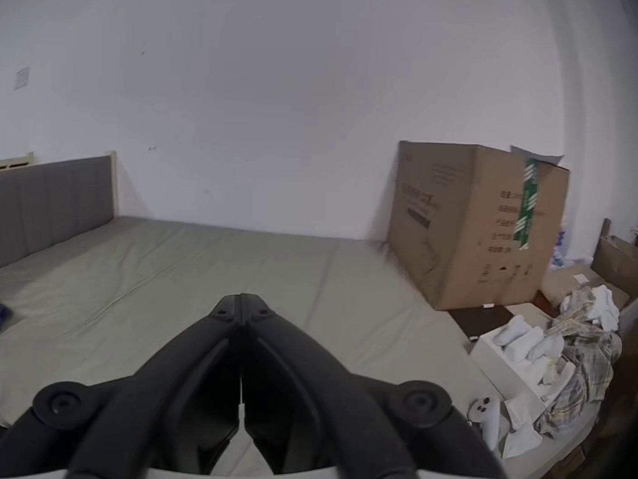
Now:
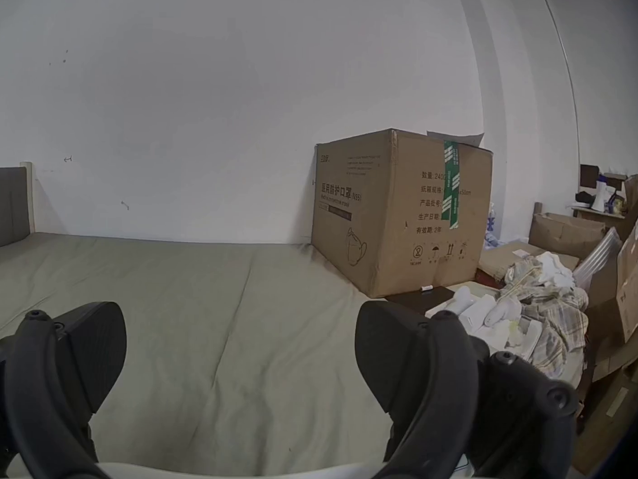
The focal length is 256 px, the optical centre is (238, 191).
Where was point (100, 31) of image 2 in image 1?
[175, 23]
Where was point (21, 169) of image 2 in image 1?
[106, 157]
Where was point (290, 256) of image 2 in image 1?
[366, 255]
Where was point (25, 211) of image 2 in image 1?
[110, 197]
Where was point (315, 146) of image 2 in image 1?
[398, 143]
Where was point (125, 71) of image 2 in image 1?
[206, 63]
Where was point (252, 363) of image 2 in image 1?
hidden
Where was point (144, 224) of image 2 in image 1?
[227, 213]
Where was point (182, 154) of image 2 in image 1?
[266, 147]
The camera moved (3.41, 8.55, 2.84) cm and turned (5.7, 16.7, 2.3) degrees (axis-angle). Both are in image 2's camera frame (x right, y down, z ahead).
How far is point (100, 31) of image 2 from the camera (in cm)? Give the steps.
Match in image 1: (175, 23)
Lens distortion: too large to triangulate
Depth by eye: about 108.0 cm
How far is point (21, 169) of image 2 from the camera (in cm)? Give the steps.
Match in image 1: (106, 157)
Lens distortion: too large to triangulate
Depth by eye: about 102.2 cm
